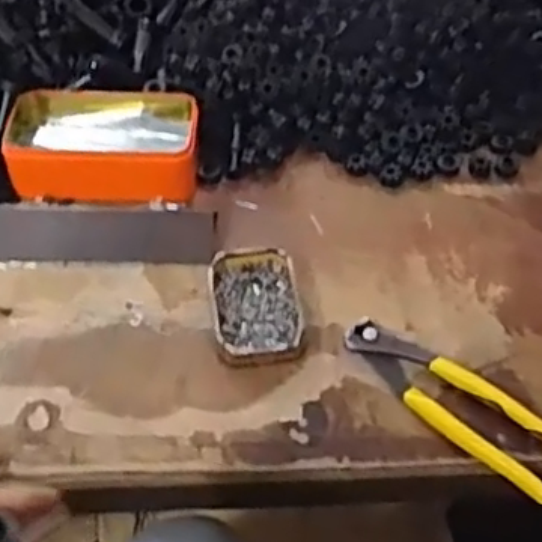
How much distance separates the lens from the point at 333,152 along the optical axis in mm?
701

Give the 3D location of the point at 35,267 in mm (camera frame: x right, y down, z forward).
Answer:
(-171, -3, 636)

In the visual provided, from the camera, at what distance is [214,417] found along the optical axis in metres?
0.553

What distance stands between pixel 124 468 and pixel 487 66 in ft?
1.475

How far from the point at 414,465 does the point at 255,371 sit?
11.9 cm

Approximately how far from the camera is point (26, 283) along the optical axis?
62.7 cm

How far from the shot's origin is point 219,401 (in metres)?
0.562

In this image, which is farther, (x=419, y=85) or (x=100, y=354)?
(x=419, y=85)

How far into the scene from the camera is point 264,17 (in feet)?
2.453

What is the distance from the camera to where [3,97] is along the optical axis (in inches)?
26.52

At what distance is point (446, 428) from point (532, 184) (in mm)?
245

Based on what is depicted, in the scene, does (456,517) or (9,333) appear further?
(456,517)

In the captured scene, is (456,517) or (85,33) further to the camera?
(456,517)

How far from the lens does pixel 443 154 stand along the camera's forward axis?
2.289ft

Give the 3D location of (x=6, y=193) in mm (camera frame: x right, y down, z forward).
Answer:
(-202, -59, 671)

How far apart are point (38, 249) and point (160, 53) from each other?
0.650ft

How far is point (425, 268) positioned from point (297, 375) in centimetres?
13.2

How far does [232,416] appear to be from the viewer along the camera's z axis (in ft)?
1.817

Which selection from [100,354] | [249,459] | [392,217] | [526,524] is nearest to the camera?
[249,459]

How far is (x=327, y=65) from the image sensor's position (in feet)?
2.373

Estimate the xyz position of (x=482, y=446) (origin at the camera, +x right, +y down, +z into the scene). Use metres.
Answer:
(0.128, 0.106, 0.529)

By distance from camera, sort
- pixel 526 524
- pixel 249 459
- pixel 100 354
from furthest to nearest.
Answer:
pixel 526 524 > pixel 100 354 > pixel 249 459

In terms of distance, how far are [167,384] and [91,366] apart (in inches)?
2.12
